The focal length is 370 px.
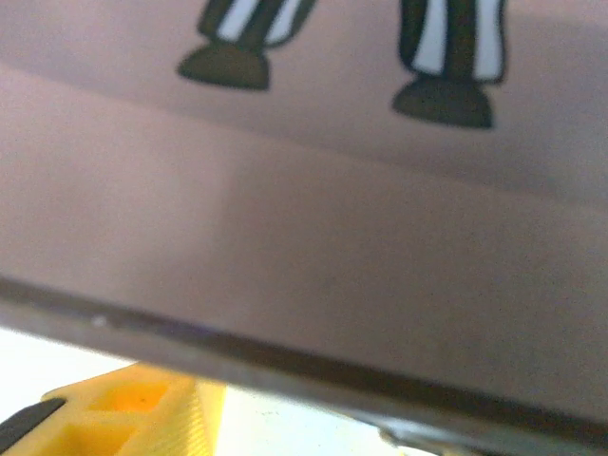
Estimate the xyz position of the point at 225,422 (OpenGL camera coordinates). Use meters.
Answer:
(-0.021, -0.053, -0.102)

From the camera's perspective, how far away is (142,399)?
0.07 m

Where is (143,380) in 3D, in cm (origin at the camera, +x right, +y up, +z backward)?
(-3.1, -3.0, -7.3)

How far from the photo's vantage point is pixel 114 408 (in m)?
0.07

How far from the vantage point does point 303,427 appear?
0.329 ft

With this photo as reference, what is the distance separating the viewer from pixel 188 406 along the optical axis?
6.9cm

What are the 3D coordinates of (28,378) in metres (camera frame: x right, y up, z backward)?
(-0.078, -0.043, -0.105)

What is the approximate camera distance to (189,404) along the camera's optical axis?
0.229 ft

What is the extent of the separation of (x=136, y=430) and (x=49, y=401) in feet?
0.07

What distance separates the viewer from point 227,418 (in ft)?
0.33

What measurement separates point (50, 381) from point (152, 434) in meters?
0.07

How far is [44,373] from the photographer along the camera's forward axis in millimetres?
105

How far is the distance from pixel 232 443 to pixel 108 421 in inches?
2.00

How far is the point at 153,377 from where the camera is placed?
0.07 metres

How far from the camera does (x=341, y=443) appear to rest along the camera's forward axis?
9.9 centimetres
